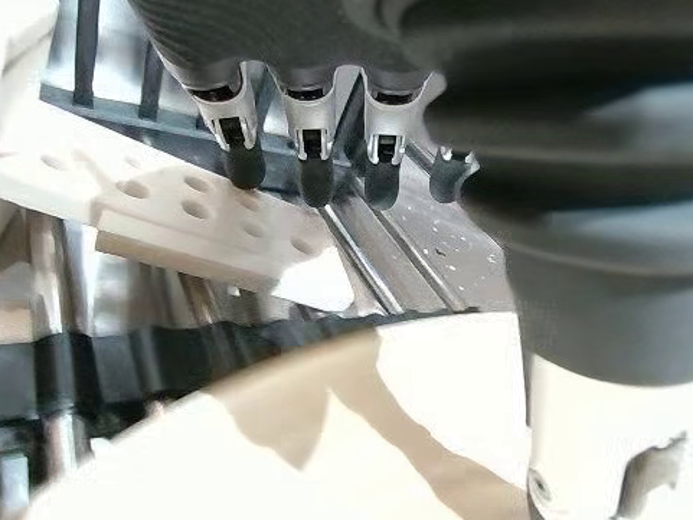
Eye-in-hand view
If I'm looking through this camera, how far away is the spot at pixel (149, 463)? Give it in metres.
Somewhere near 0.083 metres.
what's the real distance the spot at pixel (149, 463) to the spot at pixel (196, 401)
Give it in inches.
It comes to 0.6 inches.
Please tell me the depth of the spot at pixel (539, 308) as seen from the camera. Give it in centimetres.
6.5 centimetres from the camera.
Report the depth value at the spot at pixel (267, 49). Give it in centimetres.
Close to 8.9 centimetres.
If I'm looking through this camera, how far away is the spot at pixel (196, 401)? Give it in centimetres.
Its depth is about 9.2 centimetres.
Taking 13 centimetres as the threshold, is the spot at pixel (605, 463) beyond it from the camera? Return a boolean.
False
